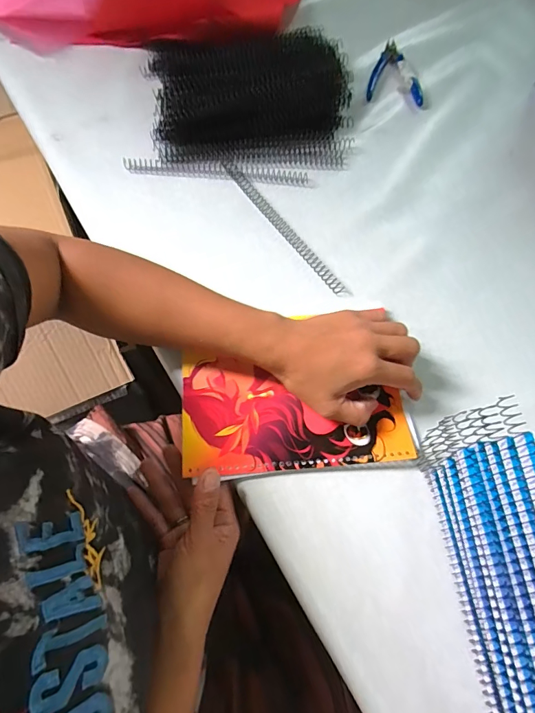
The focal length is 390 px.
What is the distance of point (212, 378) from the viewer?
14.15 inches

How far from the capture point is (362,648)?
0.297 m

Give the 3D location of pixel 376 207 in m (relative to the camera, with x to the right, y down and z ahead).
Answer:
(0.123, -0.169, 0.444)

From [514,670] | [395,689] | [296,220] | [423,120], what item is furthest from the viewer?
[423,120]

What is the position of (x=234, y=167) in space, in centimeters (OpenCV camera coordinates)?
(-3.9, -21.9, 45.6)

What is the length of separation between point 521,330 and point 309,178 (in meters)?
0.281

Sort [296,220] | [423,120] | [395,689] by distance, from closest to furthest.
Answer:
[395,689] → [296,220] → [423,120]

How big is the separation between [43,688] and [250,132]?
510 mm

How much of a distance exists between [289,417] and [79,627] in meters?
0.206

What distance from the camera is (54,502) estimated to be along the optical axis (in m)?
0.231

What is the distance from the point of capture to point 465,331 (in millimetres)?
391

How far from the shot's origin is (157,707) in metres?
0.255

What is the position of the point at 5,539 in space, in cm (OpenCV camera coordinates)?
(-12.9, 9.0, 19.3)

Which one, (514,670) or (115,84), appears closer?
(514,670)

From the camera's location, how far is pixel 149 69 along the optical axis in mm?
505

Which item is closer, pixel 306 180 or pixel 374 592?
pixel 374 592

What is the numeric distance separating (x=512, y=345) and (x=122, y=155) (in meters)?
0.476

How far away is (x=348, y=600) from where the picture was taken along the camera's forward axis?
1.001 feet

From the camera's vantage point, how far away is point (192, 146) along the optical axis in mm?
464

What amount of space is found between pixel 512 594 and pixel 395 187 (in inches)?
15.94

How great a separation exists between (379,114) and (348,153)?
0.254 feet

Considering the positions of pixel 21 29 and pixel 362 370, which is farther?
pixel 21 29

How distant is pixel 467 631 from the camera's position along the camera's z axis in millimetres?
294
